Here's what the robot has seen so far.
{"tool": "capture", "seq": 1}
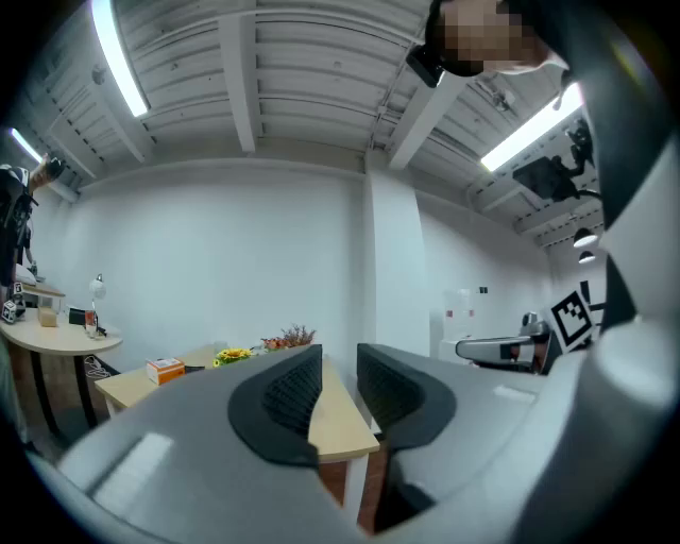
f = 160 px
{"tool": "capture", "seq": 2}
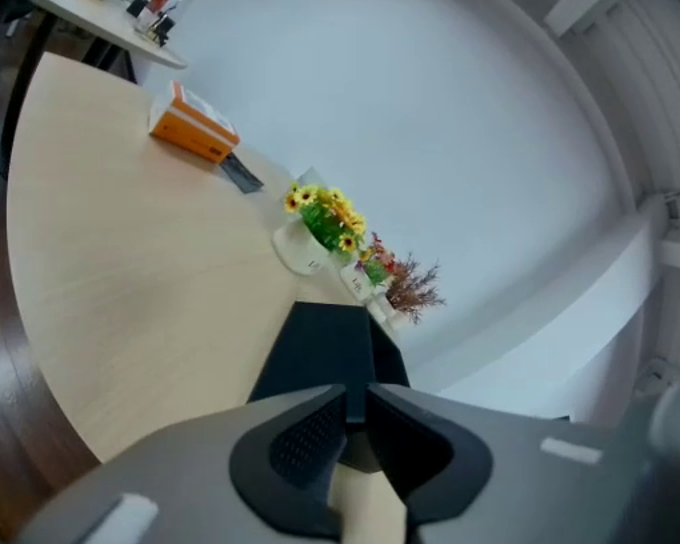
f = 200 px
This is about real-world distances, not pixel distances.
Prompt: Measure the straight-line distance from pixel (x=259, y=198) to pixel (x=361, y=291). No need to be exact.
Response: 0.4 m

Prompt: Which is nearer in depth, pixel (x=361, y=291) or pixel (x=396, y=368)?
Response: Pixel (x=396, y=368)

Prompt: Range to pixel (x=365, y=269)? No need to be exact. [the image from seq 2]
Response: 0.6 m

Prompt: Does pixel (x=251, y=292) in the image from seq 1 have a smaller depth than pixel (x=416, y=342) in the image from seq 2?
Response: No

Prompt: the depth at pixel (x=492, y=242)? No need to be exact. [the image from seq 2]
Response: 0.8 m

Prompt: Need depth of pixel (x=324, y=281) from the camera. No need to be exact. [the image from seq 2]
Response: 0.5 m

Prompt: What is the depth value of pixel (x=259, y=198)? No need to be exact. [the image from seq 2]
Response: 0.5 m

